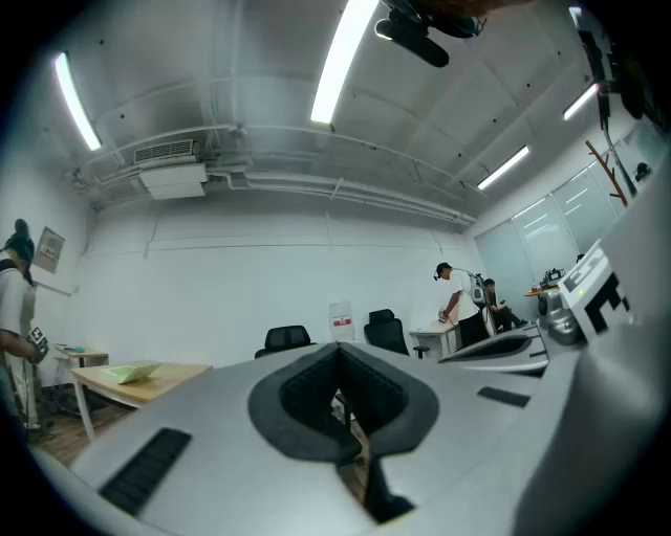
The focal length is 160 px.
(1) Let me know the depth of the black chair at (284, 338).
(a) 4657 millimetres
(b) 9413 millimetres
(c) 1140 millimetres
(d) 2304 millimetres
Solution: c
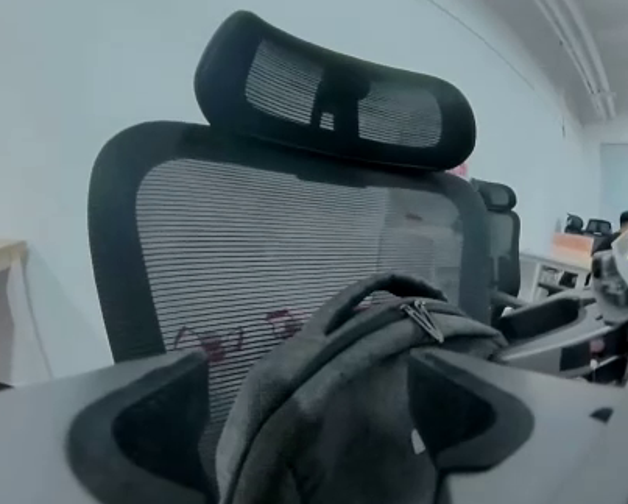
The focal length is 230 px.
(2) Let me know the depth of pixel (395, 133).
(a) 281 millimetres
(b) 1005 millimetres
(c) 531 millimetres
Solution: a
